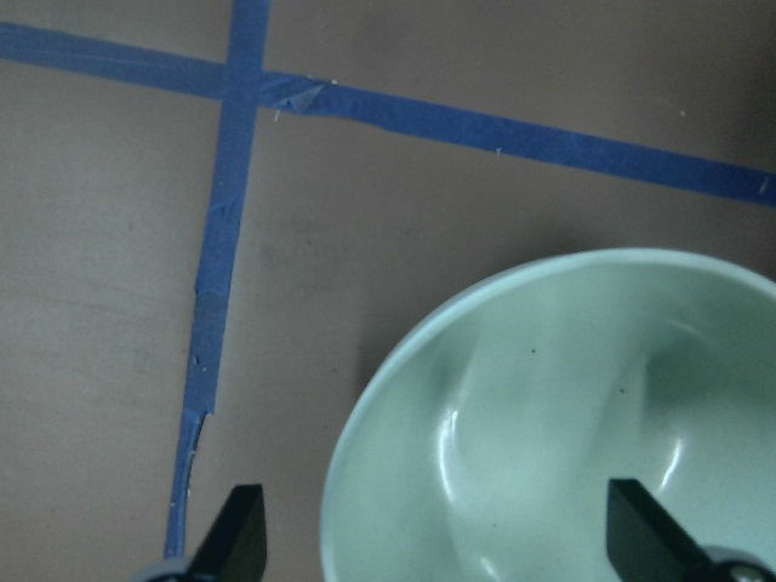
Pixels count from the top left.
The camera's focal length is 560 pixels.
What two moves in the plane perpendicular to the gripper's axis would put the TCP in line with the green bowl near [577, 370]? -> right by 48 mm, then up by 30 mm
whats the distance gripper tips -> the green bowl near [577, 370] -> 61 mm
